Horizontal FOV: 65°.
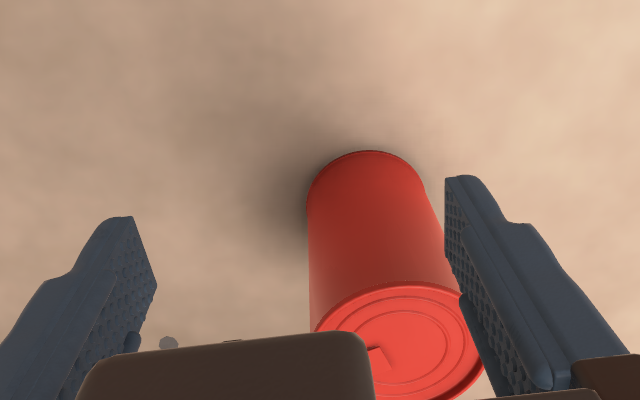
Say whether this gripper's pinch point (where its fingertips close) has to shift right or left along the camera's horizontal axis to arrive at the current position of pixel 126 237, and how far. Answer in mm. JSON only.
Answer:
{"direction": "left", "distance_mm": 48}

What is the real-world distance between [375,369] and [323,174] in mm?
117

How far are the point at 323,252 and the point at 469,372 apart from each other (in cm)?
7.8

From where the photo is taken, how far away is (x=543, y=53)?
25.8 cm

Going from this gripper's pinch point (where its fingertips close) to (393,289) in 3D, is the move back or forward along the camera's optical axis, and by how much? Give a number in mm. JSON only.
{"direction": "forward", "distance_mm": 20}

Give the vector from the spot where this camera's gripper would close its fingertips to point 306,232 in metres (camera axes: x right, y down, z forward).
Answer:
(0.000, 0.009, 0.150)

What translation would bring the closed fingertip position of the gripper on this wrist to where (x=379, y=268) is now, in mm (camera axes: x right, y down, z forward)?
(31, 15, 31)

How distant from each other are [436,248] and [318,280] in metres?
0.051

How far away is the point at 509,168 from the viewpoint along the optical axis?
11.43 inches

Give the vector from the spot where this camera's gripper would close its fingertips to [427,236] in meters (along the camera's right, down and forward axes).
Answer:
(0.054, 0.005, 0.055)

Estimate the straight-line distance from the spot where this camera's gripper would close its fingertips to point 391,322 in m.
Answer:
0.061

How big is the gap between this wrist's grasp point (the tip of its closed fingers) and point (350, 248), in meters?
0.054

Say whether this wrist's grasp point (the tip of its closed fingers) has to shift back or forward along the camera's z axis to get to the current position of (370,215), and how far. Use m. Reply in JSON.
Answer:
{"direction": "forward", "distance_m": 0.064}

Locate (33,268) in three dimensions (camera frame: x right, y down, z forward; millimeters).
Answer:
(-181, 43, 314)

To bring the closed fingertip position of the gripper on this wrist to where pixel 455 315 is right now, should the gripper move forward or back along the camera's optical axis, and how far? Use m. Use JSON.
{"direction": "forward", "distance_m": 0.032}

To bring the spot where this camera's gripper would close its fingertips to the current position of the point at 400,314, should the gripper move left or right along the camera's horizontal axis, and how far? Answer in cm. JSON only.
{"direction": "right", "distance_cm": 3.9}

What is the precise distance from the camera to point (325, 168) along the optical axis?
28.3cm

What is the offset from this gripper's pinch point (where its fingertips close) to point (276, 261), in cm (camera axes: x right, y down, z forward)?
(-1.9, 2.9, 16.0)

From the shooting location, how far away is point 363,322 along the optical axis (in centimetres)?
19.0

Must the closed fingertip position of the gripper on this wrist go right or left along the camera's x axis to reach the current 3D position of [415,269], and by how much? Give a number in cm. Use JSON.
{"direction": "right", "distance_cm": 4.4}
